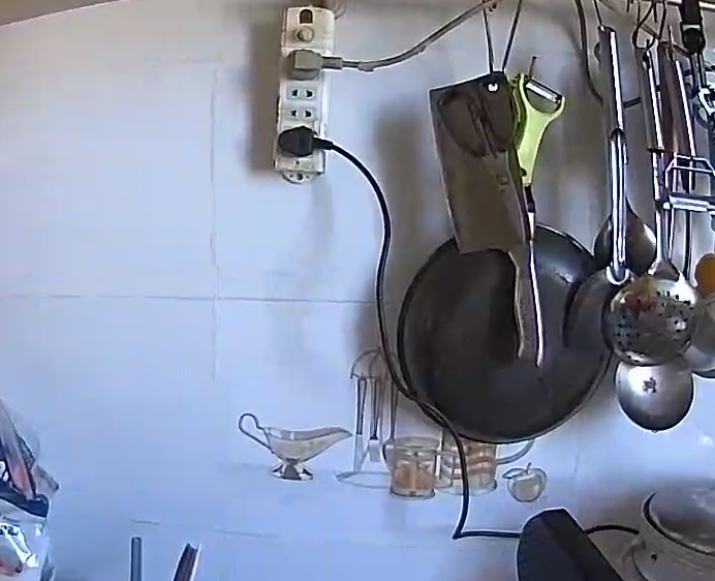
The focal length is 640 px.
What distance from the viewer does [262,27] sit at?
0.716m

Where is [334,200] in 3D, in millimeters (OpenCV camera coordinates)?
(-25, -103, 723)

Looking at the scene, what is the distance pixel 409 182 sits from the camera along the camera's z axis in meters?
0.715

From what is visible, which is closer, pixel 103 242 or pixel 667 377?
pixel 667 377

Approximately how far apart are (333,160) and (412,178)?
0.093 meters

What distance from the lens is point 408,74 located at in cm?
70.7

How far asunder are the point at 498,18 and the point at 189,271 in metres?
0.471

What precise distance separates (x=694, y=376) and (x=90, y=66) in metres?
0.854

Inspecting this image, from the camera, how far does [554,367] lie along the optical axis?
64.6 cm

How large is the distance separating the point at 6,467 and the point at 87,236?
306 millimetres

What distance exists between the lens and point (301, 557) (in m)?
0.748

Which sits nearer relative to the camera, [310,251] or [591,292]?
[591,292]

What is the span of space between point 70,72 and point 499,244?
571mm

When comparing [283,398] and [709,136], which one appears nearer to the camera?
[709,136]

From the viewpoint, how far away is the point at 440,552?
0.736m

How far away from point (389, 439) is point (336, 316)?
0.157m

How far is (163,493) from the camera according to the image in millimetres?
755

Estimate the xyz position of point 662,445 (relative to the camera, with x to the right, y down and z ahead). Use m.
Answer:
(0.387, 0.181, 0.713)

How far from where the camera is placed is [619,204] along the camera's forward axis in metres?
0.616

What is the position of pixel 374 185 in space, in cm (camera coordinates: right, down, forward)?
(2.1, -11.9, 71.7)

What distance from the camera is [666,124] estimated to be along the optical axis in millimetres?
606
